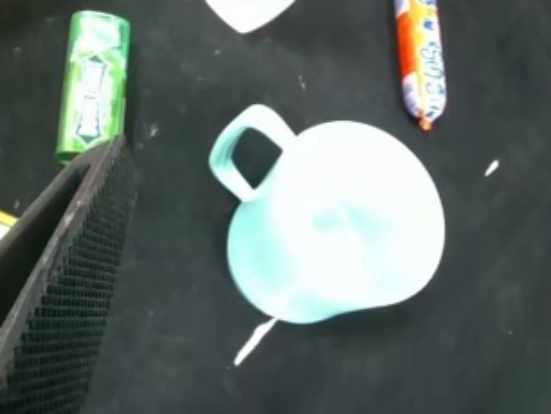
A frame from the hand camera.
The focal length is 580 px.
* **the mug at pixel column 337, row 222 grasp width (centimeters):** 9.8
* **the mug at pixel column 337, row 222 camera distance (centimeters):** 23.3
